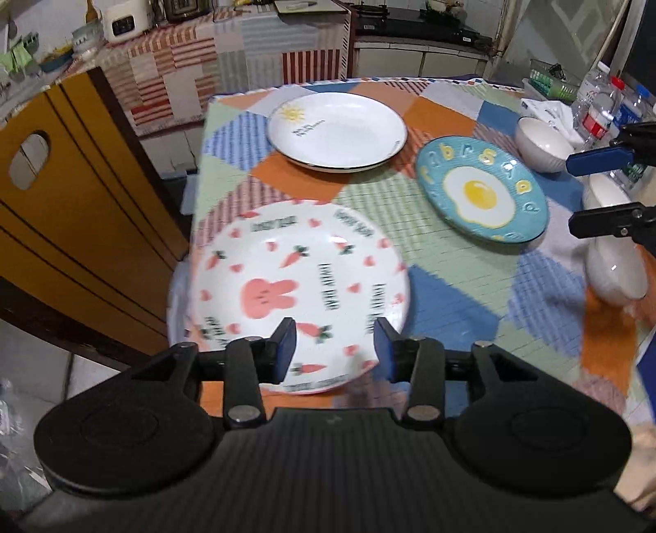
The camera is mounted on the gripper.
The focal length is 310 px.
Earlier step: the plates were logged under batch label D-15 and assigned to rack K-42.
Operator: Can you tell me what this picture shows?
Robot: A black gripper is in front of a table with a colourful patchwork cloth, which holds decorated plates, white bowls and some bottles in a kitchen.
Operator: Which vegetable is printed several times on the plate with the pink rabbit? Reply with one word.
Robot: Carrot
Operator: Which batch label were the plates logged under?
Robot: The plates were logged under batch label D-15.
Operator: Would the egg plate at column 482, row 190 be farther from the viewpoint than the sun plate at column 337, row 128?
Robot: No.
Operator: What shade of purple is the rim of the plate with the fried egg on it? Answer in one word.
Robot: Blue
